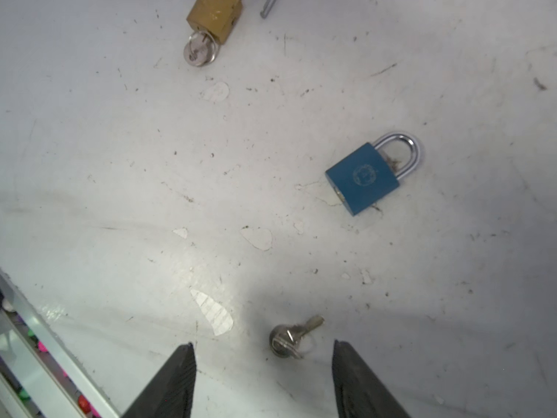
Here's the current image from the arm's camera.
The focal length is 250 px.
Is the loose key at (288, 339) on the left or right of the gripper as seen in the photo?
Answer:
right
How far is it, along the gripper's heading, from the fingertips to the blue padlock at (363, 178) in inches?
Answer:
1.9
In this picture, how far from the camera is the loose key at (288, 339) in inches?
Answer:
5.0
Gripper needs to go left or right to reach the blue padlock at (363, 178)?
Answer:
right
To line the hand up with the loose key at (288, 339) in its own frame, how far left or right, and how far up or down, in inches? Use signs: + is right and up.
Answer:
0.6, -0.9
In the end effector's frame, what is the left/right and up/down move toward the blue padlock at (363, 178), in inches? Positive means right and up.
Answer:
1.9, 2.0
